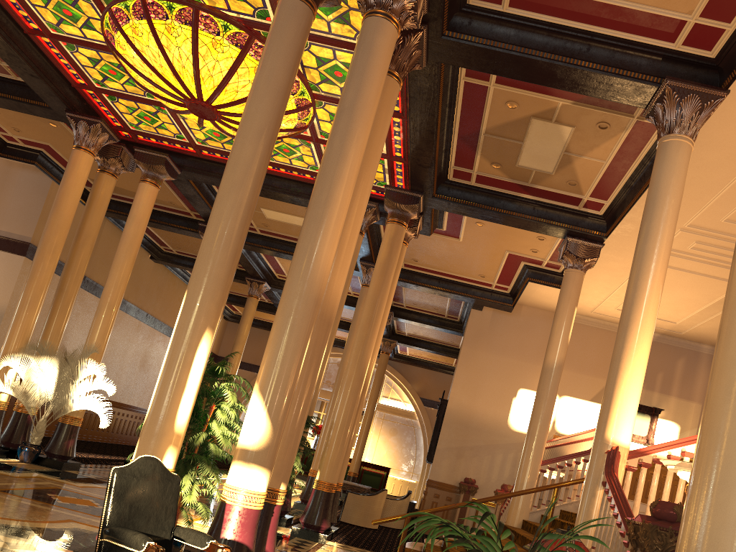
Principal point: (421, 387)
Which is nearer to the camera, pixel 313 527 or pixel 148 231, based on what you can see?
pixel 313 527

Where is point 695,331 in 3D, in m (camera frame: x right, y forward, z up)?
(6.74, 15.19, 1.35)

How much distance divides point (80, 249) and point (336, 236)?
7958 mm

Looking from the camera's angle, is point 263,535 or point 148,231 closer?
point 263,535

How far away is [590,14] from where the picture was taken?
6260mm

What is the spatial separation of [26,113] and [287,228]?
5.44m

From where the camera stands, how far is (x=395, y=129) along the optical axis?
9.22 meters

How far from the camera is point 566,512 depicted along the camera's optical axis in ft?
32.2

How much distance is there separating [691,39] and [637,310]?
2.77m

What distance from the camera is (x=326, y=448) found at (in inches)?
394

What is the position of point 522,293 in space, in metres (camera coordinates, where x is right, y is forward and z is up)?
(2.36, 14.22, 2.13)

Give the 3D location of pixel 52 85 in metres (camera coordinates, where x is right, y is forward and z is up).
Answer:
(-5.90, 9.99, 4.83)

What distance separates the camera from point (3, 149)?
1371 centimetres

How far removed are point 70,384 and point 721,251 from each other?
1136 cm

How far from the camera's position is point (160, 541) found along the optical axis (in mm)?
3891

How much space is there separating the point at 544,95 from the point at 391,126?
248cm

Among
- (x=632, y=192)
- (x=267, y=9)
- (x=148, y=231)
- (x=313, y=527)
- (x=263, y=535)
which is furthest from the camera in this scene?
(x=148, y=231)

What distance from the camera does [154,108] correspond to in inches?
409

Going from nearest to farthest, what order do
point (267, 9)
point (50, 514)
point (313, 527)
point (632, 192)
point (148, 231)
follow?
point (50, 514)
point (267, 9)
point (632, 192)
point (313, 527)
point (148, 231)

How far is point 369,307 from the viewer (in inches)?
405

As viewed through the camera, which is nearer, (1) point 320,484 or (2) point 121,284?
(1) point 320,484

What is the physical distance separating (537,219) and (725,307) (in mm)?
8816

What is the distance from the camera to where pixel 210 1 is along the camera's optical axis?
7435mm
